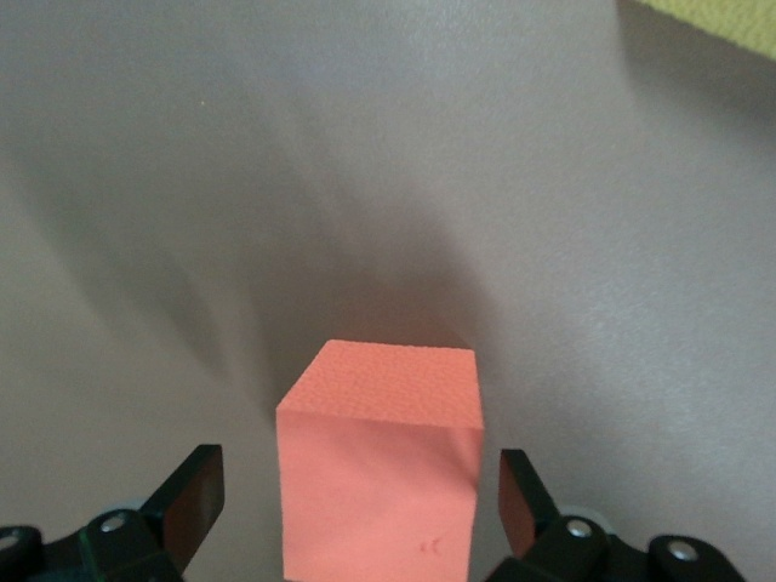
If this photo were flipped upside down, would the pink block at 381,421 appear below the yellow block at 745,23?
no

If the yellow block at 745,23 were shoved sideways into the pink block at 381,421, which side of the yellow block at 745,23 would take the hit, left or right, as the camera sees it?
left

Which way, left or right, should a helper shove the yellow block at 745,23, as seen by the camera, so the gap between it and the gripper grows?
right

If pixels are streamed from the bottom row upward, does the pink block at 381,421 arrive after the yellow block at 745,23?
no

